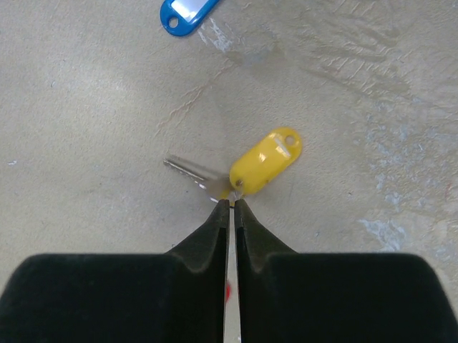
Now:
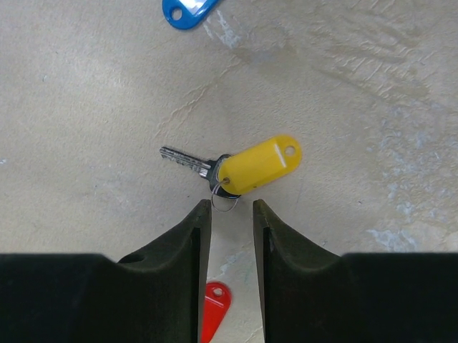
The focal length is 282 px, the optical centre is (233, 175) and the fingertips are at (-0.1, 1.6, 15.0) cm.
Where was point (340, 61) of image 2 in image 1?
[325, 61]
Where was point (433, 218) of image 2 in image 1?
[420, 207]
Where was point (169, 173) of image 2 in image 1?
[169, 169]
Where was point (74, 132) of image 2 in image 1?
[80, 133]
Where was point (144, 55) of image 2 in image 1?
[144, 60]
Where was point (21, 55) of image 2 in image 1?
[31, 63]
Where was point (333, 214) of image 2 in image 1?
[324, 205]
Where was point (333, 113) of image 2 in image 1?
[321, 109]
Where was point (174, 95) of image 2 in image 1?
[172, 96]
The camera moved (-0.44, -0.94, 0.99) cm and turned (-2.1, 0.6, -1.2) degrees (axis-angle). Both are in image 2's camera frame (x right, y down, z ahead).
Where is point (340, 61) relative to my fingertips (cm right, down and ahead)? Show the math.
Same point in image 1: (325, 61)
Lens distortion: small
Without the rotation = (325, 61) rotated by (2.1, -0.6, 1.2) degrees = (326, 51)
Parallax in x = 326 − 340 = -14 px
Pixels from centre = 326 − 233 = 93 px
Depth = (focal length × move right − pixels from centre × move ahead) / parallax = (282 × (-0.44) − 93 × 0.99) / (-14) = (-124.08 − 92.07) / (-14) = -216.15 / (-14) = 15.4 cm
Right of the camera = (x − centre x) × depth / focal length = (340 − 233) × 15.4 / 282 = 5.8 cm
Down from the camera = (y − centre y) × depth / focal length = (61 − 175) × 15.4 / 282 = -6.2 cm
Offset = (right, down, depth) − fingertips = (5.8, -6.2, 15.4) − (-0.1, 1.6, 15.0) = (5.9, -7.8, 0.4) cm
Would closing now pinch that exact spot? no
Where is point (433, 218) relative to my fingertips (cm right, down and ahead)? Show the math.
Same point in image 1: (420, 207)
Lens distortion: small
Without the rotation = (420, 207) rotated by (2.1, -0.6, 1.2) degrees = (415, 200)
Parallax in x = 415 − 433 = -18 px
Pixels from centre = 415 − 233 = 182 px
Depth = (focal length × move right − pixels from centre × move ahead) / parallax = (282 × (-0.44) − 182 × 0.99) / (-18) = (-124.08 − 180.18) / (-18) = -304.26 / (-18) = 16.9 cm
Right of the camera = (x − centre x) × depth / focal length = (433 − 233) × 16.9 / 282 = 12.0 cm
Down from the camera = (y − centre y) × depth / focal length = (218 − 175) × 16.9 / 282 = 2.6 cm
Offset = (right, down, depth) − fingertips = (12.0, 2.6, 16.9) − (-0.1, 1.6, 15.0) = (12.1, 1.0, 1.9) cm
Would closing now pinch that exact spot? no
